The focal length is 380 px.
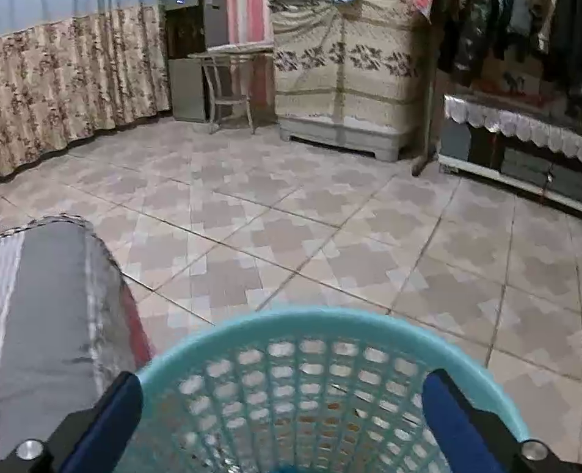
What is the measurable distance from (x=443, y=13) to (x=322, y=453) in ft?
5.975

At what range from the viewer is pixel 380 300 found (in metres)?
1.015

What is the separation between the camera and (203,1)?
224.0cm

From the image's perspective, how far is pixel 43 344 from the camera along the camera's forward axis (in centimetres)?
24.9

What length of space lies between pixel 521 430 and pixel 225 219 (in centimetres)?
129.7

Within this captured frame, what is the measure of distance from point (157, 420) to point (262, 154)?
6.197 ft

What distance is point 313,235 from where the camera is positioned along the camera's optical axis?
4.256 feet

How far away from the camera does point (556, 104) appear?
1561 mm

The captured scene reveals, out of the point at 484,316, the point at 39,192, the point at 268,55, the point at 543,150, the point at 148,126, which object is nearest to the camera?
the point at 484,316

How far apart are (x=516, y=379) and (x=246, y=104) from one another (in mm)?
2255

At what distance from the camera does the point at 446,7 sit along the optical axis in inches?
54.93

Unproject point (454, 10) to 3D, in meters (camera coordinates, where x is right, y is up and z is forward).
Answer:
(0.806, 1.132, 1.484)

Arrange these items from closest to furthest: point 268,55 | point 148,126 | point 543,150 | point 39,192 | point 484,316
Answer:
point 484,316 → point 543,150 → point 39,192 → point 268,55 → point 148,126

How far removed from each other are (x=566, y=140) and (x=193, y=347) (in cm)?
185.7

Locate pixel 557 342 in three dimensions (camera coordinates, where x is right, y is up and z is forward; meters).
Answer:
(0.764, -0.283, 0.841)

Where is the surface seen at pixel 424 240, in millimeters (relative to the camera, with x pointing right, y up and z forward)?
(472, -10, 1278)

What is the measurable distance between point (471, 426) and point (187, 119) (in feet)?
9.715

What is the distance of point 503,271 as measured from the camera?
1.121 metres

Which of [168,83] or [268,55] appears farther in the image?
[168,83]

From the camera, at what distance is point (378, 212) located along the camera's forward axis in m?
1.440

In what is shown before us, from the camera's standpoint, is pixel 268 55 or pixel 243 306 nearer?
pixel 243 306

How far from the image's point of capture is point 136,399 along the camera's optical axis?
9.6cm

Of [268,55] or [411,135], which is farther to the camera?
[268,55]
